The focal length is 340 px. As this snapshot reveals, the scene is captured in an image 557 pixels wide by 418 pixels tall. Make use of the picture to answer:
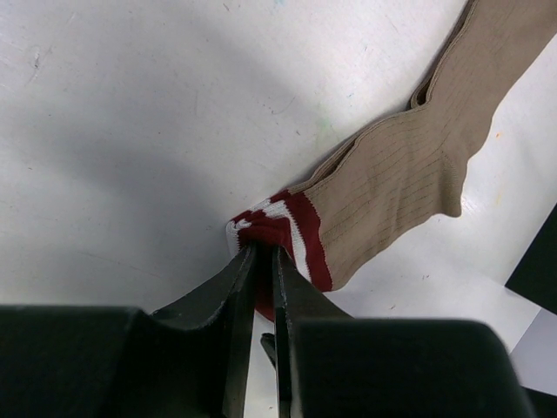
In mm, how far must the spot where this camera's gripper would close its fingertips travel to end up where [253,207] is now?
20

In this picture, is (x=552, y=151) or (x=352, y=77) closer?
(x=352, y=77)

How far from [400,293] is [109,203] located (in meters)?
0.223

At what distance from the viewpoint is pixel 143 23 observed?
100 millimetres

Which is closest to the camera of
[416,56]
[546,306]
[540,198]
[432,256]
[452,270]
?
[416,56]

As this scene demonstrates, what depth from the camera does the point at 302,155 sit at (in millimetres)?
154

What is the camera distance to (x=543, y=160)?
31.3cm

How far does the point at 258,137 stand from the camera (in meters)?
0.138

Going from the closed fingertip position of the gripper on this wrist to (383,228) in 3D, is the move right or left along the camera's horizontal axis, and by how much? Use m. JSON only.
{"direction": "right", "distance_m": 0.069}

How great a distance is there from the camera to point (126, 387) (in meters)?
0.036

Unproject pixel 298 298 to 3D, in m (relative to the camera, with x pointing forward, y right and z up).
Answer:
(0.087, 0.006, -0.022)

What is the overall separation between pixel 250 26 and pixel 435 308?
29.8 centimetres

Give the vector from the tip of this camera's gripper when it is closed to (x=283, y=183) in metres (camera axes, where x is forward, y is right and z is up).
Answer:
(0.005, 0.009, 0.030)

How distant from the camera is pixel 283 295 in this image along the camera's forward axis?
89 mm

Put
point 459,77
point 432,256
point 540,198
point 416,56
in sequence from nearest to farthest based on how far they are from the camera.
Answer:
point 416,56 → point 459,77 → point 432,256 → point 540,198

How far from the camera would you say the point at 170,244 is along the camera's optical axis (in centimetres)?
13.5

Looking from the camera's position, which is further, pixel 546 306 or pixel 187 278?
pixel 546 306

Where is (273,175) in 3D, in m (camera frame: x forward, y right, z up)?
(0.150, -0.002, 0.016)

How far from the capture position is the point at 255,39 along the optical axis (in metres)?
0.121

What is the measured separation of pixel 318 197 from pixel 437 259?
163 mm

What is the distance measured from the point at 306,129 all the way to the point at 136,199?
76 mm

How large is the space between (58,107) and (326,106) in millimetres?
102

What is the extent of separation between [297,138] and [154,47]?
67mm

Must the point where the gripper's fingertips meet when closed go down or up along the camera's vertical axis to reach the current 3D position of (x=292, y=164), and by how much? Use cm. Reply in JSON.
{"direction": "up", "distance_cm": 3.9}

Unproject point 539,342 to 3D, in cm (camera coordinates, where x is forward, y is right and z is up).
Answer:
(62.1, 48.3, -24.2)

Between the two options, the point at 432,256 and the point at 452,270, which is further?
the point at 452,270

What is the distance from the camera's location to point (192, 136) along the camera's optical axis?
123mm
